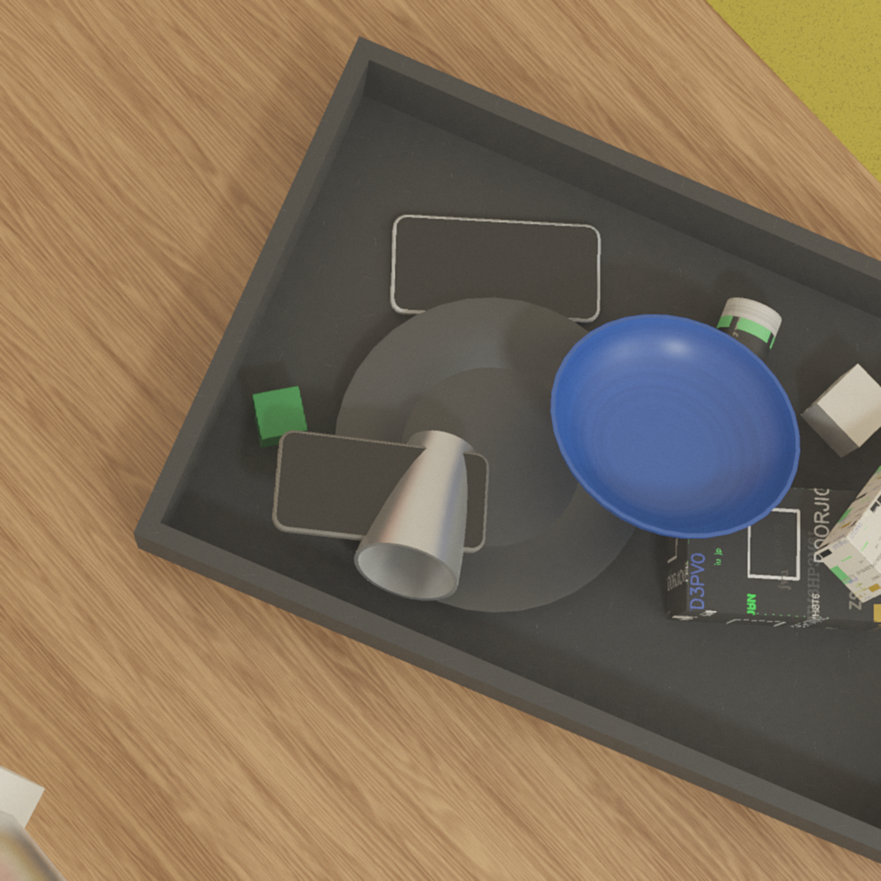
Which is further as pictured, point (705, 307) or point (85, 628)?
point (705, 307)

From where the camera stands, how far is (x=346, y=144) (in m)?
1.52

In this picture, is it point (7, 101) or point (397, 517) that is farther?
point (7, 101)

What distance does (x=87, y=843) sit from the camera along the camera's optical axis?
1.40m

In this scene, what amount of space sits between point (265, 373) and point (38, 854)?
21.07 inches

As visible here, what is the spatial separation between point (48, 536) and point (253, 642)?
166 millimetres

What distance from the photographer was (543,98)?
5.061 ft

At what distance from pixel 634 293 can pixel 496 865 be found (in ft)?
1.44

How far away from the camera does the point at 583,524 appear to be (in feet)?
4.82

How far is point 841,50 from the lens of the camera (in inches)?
93.38

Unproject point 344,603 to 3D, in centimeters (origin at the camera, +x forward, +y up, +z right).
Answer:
(137.7, -11.2, -6.6)

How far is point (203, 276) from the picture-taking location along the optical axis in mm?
1487

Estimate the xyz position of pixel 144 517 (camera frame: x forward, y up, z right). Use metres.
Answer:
(1.373, -0.053, -0.204)

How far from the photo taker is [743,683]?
4.817ft

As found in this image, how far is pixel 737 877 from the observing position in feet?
4.74

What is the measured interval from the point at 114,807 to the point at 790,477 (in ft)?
1.74

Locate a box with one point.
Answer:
(769, 571)
